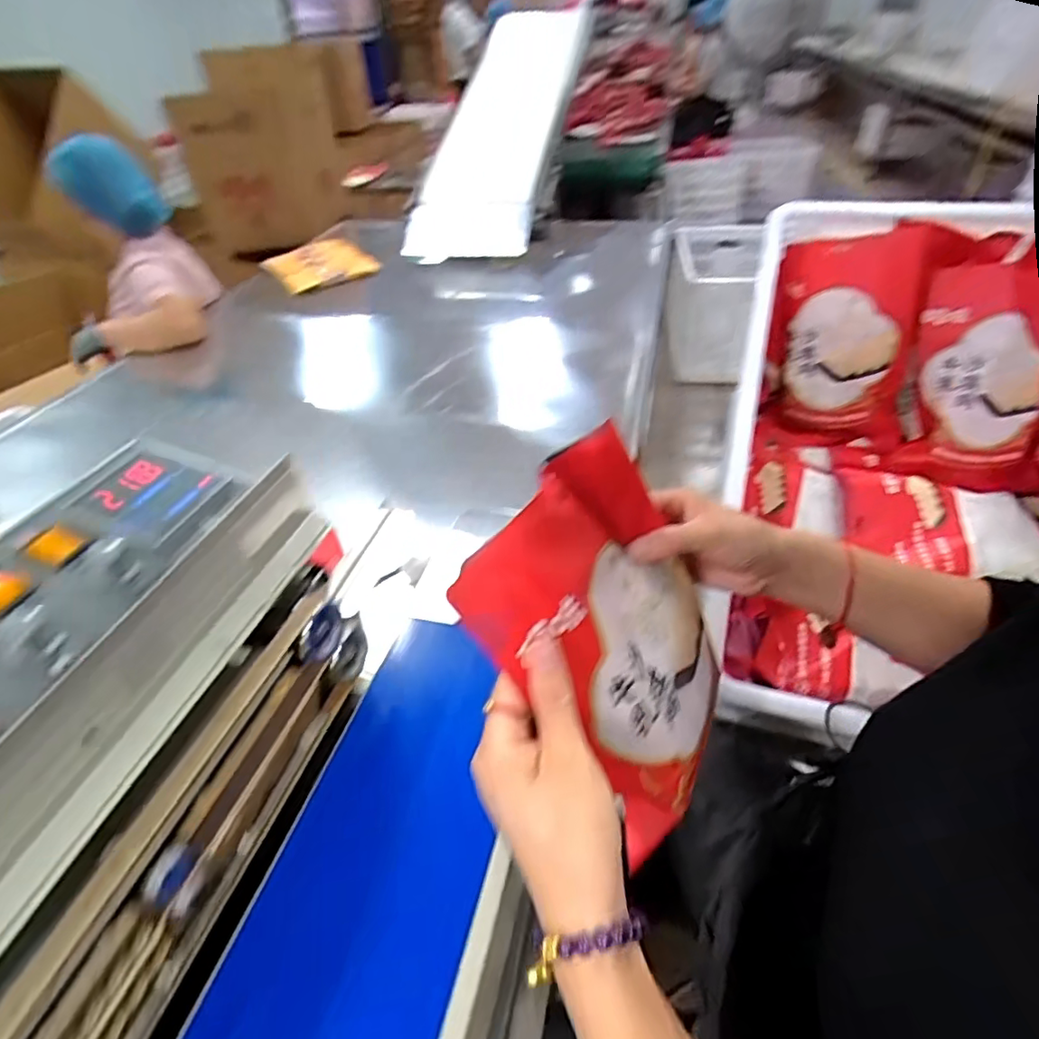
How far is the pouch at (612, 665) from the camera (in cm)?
36.4
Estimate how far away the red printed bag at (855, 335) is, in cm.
81.0
